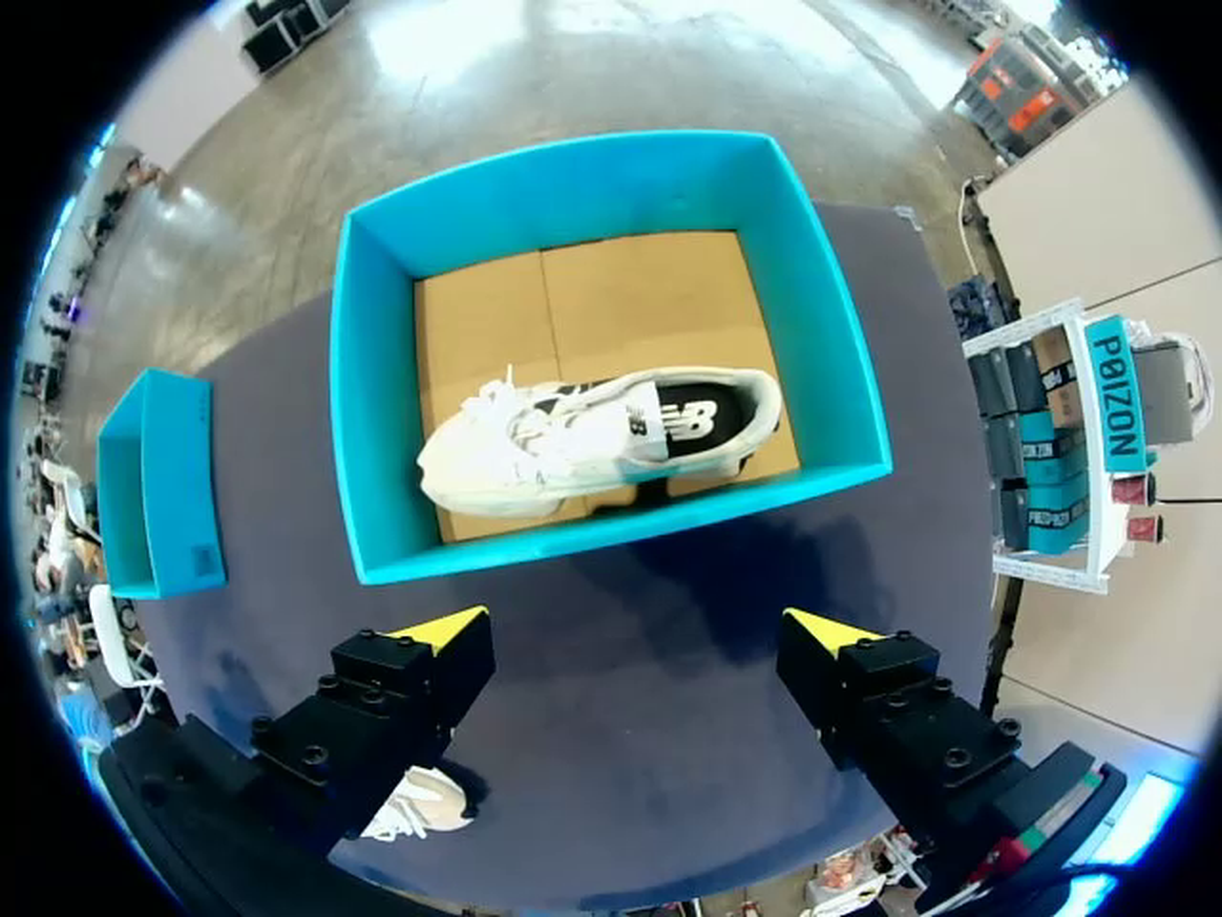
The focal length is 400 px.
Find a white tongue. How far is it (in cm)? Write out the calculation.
Pixel: (613, 428)
Edge pixels: (573, 422), (661, 422)
Size in the image = 661 - 573 = 88 px
Real size: about 6.0 cm
Distance from the camera = focal length * real size / size in the image = 400 * 6.0 / 88 = 27.3 cm
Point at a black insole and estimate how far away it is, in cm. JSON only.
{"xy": [701, 411], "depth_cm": 31.9}
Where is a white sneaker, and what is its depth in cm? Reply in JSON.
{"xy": [524, 449], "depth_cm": 27.3}
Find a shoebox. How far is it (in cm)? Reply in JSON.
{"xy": [548, 201], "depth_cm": 29.3}
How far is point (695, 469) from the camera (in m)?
0.280
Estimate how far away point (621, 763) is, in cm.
35.7
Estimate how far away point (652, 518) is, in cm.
23.7
